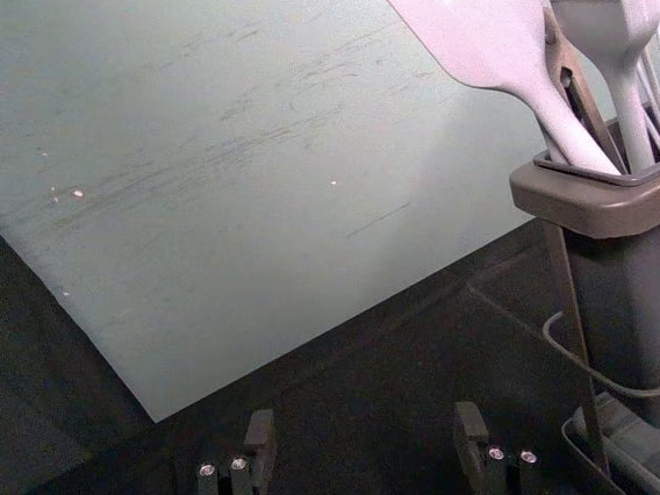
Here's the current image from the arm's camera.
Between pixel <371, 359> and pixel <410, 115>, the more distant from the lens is pixel <410, 115>.
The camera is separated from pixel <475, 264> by forty-three centimetres.
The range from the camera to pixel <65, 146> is fifty-eight centimetres.
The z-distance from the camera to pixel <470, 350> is thirty-five centimetres.
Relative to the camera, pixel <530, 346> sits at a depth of thirty-three centimetres.
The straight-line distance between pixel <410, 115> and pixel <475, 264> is thirty-five centimetres.
